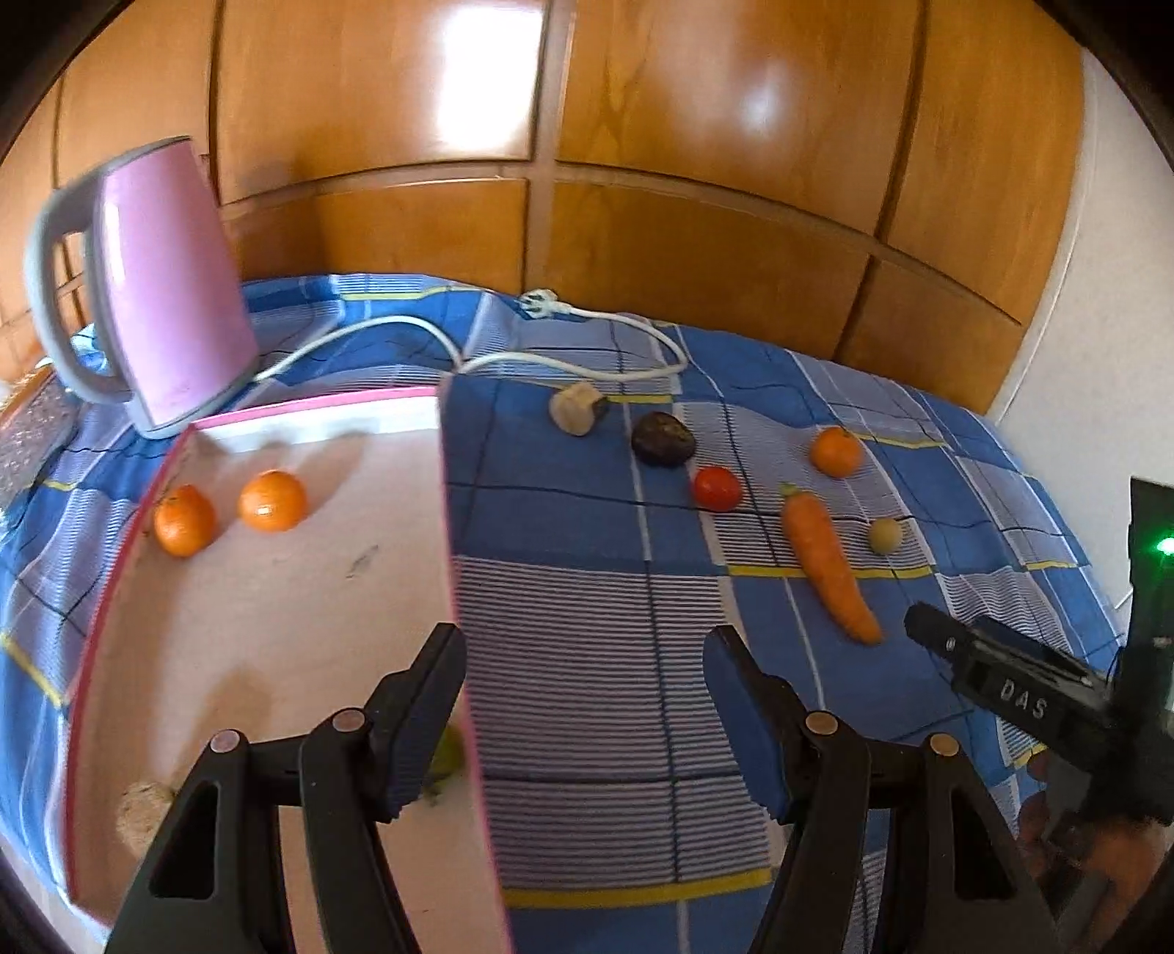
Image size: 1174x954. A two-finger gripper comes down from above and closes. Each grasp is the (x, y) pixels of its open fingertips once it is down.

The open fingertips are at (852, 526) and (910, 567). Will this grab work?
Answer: No

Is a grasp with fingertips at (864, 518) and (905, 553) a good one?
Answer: Yes

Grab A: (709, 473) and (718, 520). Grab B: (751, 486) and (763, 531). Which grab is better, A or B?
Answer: A

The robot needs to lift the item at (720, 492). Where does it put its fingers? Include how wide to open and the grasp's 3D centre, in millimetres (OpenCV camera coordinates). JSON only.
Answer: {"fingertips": [[661, 481], [763, 503]], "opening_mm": 67, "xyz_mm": [80, -12, 266]}

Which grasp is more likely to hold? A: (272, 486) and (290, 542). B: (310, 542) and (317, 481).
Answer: A

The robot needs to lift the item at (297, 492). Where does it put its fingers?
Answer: [[236, 544], [311, 480]]

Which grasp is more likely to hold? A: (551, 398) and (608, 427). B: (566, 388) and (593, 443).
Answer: A

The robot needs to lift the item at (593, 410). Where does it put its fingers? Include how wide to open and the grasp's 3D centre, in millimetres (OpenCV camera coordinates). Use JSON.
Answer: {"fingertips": [[541, 396], [619, 430]], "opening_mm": 62, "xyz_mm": [-3, -66, 296]}

